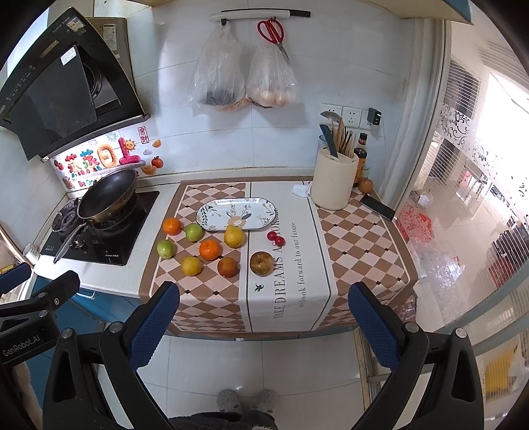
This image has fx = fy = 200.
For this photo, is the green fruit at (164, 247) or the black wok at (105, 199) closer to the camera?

the green fruit

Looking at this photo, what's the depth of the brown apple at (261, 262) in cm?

53.2 cm

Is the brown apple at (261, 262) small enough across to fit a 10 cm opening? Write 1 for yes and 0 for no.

1

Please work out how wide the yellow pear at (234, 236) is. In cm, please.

6.1 cm

